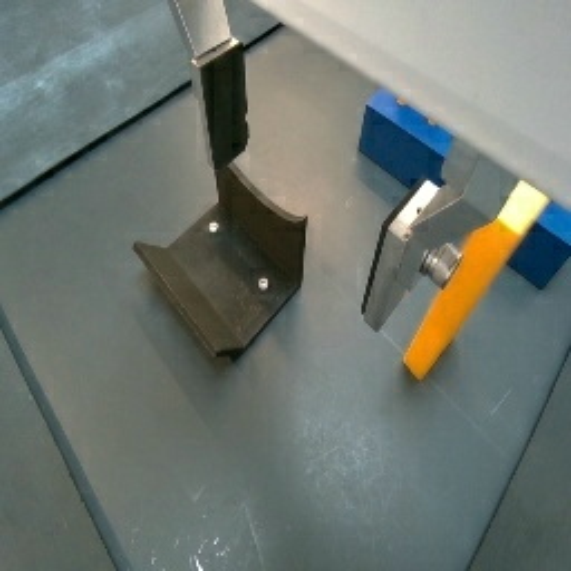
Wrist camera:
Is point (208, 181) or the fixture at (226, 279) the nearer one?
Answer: The fixture at (226, 279) is nearer.
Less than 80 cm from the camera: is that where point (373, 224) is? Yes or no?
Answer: Yes
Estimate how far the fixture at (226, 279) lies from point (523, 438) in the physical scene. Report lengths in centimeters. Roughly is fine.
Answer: Straight line: 28 cm.
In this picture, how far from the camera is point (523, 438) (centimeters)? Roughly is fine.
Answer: Approximately 28 cm.
